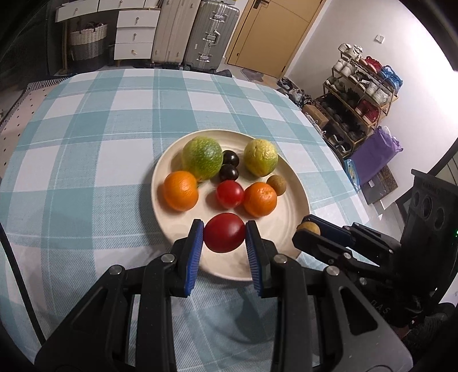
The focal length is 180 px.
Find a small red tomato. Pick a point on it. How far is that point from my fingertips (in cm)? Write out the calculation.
Where the fingertips would meet: pixel (224, 225), depth ≈ 13.1 cm
Small red tomato: pixel (230, 194), depth ≈ 20.3 cm
Ahead = object depth - fingertip depth = 20.3 - 13.1 = 7.2 cm
Right of the fingertips ≈ 0.6 cm
Down from the fingertips ≈ -1.8 cm
Straight-line distance = √(ahead² + right² + down²) = √(7.2² + 0.6² + (-1.8)²) = 7.4 cm
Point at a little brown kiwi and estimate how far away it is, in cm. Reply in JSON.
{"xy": [276, 184], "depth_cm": 24.0}
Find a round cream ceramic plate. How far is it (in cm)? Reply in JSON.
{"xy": [289, 229], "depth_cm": 23.0}
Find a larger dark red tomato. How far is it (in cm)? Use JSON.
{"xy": [224, 232], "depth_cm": 11.7}
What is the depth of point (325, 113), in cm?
158.6
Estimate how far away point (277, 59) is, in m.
2.02
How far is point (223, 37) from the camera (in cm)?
126.9
